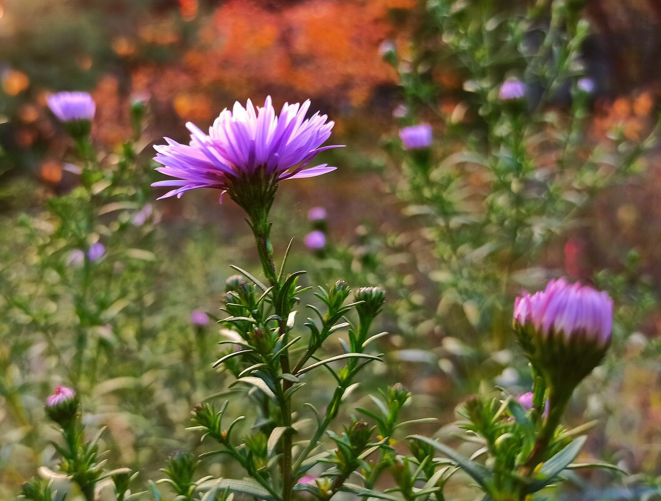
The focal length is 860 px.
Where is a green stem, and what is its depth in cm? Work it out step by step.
Pixel: (546, 431)
Opposite edges: (526, 476), (563, 392)
Size in pixels = √((563 − 526)² + (476 − 392)²) = 92 px
True size ≈ 1.5 cm
Depth = focal length × true size ÷ size in pixels = 860 × 1.5 ÷ 92 = 14.0 cm
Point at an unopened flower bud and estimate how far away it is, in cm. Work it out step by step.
Pixel: (564, 330)
Opposite edges: (564, 393), (565, 280)
Size in pixels = √((565 − 564)² + (393 − 280)²) = 113 px
True size ≈ 1.8 cm
Depth = focal length × true size ÷ size in pixels = 860 × 1.8 ÷ 113 = 13.7 cm
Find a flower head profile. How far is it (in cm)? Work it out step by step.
Pixel: (247, 152)
Opposite edges: (156, 169), (329, 133)
Size in pixels = √((329 − 156)² + (169 − 133)²) = 177 px
True size ≈ 3.2 cm
Depth = focal length × true size ÷ size in pixels = 860 × 3.2 ÷ 177 = 15.5 cm
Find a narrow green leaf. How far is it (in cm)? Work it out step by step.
Pixel: (461, 462)
Opposite edges: (411, 435), (490, 481)
Size in pixels = √((490 − 411)² + (481 − 435)²) = 91 px
True size ≈ 1.5 cm
Depth = focal length × true size ÷ size in pixels = 860 × 1.5 ÷ 91 = 14.2 cm
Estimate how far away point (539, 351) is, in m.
0.14
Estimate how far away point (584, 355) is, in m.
0.14
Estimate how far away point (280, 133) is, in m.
0.15
